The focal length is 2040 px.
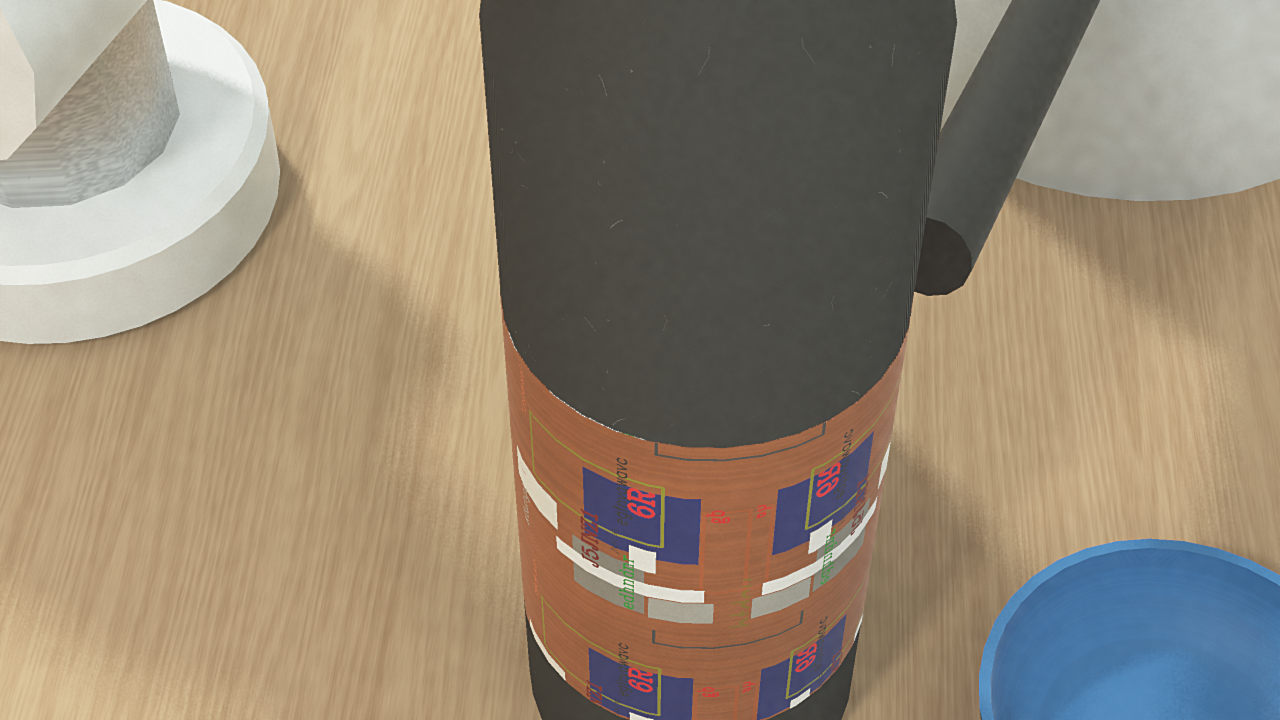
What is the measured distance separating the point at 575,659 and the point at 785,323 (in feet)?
0.470

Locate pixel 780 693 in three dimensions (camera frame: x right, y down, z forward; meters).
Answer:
(0.034, 0.081, 0.492)

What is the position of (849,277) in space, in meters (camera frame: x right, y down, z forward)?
(0.039, -0.015, 0.379)

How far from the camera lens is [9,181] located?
1.987 feet

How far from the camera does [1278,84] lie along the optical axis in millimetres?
630

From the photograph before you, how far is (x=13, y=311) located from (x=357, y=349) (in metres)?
0.103

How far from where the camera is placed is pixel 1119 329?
63.1 cm

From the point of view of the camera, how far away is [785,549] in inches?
17.38

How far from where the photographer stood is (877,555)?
577 mm

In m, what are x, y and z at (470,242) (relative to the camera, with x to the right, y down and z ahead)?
(-0.054, -0.038, 0.653)

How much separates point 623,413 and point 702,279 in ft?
0.153

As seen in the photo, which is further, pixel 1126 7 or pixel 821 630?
pixel 1126 7

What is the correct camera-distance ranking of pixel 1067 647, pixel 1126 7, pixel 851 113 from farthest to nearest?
1. pixel 1126 7
2. pixel 1067 647
3. pixel 851 113

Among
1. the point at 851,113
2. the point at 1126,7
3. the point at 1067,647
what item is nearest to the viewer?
the point at 851,113

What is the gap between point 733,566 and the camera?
0.441 m

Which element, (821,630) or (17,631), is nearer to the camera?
(821,630)

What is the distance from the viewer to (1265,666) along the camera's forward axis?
21.41 inches

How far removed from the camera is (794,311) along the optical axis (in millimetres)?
379

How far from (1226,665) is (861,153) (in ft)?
0.842

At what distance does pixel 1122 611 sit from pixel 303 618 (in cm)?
22.5

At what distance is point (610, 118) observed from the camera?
1.143ft
